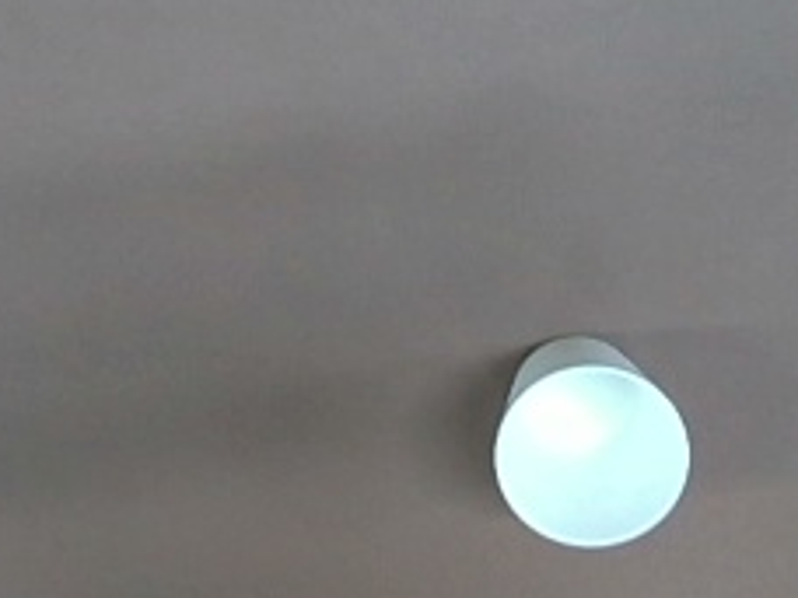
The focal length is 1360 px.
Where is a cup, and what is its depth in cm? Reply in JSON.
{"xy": [589, 452], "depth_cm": 54.0}
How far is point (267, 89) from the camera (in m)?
0.585
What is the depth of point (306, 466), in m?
0.631
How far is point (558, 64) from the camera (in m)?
0.577
